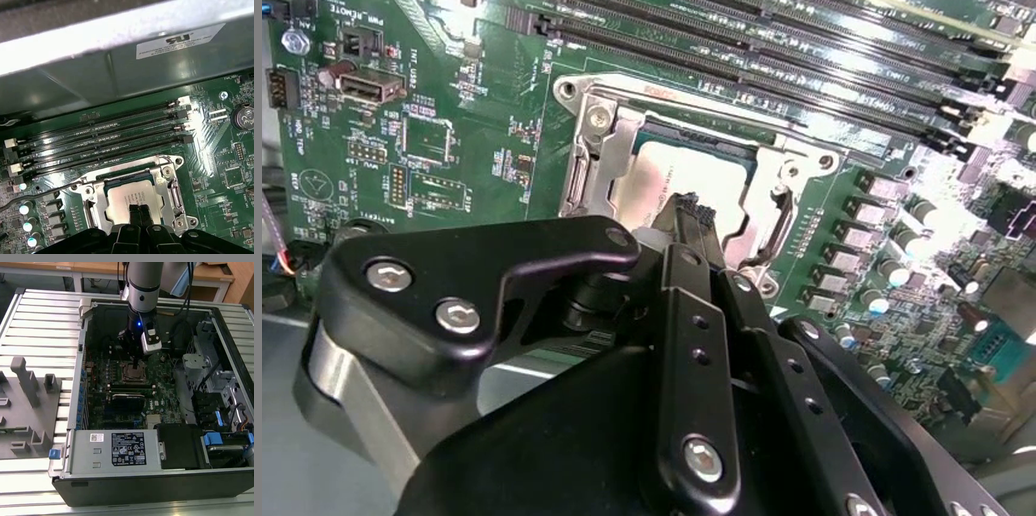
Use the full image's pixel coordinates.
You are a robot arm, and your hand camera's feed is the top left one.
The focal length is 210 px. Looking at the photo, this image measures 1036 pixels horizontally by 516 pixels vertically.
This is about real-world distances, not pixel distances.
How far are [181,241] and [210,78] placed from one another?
5.41 inches

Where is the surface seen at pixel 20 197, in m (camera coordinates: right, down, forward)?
(-0.093, 0.062, 0.181)

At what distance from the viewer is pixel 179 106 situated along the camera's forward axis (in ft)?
0.558

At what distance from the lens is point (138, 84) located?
145mm

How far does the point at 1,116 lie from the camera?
15.2cm

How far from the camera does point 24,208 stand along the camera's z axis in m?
0.174

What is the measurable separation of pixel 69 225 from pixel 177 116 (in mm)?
133

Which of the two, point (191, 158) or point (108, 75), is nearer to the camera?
point (108, 75)

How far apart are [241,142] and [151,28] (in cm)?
15.9

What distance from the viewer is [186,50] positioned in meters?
0.089

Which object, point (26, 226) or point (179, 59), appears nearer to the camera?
point (179, 59)

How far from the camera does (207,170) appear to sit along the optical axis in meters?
0.185

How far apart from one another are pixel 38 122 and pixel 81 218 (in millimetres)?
92

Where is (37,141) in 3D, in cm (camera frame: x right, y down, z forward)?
(-7.8, 1.2, 18.1)

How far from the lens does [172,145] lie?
0.604 feet

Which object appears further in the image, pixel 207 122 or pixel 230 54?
pixel 207 122

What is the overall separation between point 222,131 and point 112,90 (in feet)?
0.351

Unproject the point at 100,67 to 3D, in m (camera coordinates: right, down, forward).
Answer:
(-0.011, -0.024, 0.085)

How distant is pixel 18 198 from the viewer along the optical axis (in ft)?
0.594

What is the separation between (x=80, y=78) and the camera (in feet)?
0.316

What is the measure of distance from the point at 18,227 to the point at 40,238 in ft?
0.071
